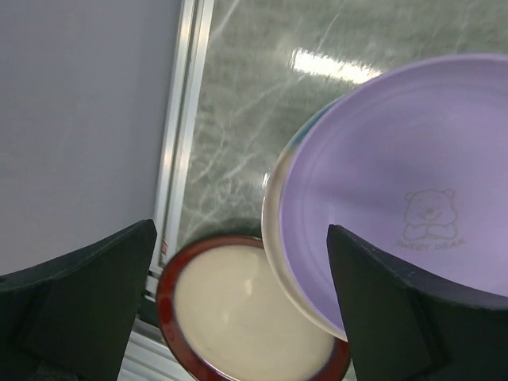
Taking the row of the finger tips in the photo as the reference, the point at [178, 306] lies below it.
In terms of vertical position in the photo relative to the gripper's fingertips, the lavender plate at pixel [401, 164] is further up.
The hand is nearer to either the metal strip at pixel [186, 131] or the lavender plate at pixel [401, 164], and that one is the lavender plate.
